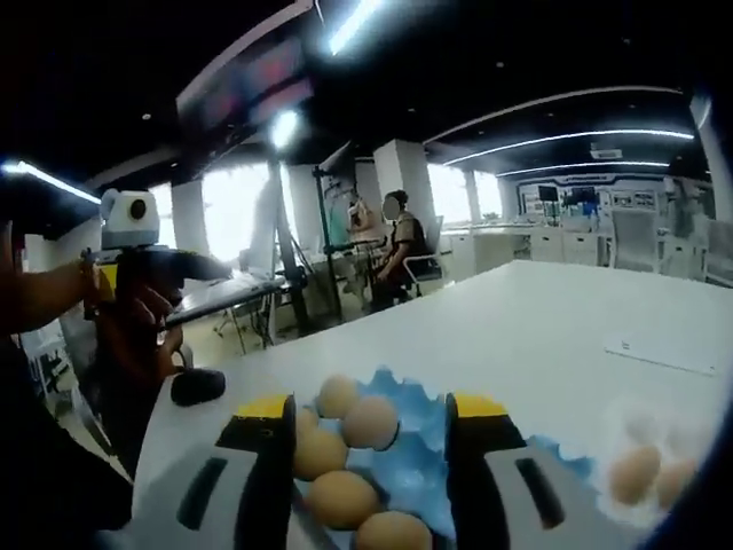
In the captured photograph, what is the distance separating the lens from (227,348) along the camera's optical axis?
2.18 meters

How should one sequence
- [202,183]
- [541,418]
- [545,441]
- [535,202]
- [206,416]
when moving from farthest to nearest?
[535,202], [202,183], [206,416], [541,418], [545,441]

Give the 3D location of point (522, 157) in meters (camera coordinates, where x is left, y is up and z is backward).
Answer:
(-3.823, 3.140, -4.542)

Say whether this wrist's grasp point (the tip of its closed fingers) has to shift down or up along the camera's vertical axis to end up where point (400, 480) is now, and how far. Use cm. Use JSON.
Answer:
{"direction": "down", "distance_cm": 6.9}

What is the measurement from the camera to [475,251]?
109.96 inches

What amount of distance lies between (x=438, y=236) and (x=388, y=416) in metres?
1.98

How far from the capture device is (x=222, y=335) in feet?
8.56

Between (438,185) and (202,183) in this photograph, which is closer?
(202,183)

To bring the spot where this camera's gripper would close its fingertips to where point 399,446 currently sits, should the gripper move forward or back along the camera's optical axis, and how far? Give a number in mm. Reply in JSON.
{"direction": "forward", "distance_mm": 22}

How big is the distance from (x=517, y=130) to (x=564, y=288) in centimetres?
446.2

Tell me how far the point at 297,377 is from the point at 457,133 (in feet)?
15.60

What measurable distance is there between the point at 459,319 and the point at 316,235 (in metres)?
4.36

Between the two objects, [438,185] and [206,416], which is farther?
[438,185]

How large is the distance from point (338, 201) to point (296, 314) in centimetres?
116.3

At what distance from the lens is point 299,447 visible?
132mm

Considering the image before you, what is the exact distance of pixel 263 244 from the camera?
51.7cm

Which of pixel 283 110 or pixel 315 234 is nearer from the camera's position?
pixel 283 110

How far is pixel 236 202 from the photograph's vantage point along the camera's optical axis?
3.69 m

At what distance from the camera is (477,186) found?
16.954ft

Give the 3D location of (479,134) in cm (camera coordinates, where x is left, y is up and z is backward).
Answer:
(-206.4, 280.3, -358.7)

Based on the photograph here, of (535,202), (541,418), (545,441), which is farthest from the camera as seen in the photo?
(535,202)

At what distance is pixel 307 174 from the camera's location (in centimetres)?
429.9

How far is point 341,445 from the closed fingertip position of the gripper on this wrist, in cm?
6.4

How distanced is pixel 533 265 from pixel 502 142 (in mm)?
4652

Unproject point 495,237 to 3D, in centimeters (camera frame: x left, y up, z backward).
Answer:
(-164.6, 59.4, -283.0)

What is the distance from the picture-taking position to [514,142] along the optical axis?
12.050ft

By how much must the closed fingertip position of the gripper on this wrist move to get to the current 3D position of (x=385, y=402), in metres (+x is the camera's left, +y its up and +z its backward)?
(-0.001, -0.039, -0.046)
